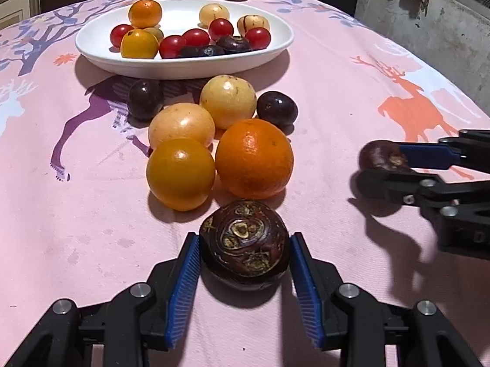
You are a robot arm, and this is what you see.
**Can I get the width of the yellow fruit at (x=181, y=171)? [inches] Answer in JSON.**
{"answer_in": 1.4}

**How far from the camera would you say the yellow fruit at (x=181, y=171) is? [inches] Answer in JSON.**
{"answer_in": 5.1}

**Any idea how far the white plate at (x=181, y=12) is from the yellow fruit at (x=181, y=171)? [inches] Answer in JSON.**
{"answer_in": 13.4}

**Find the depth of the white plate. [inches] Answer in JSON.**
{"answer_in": 13.8}

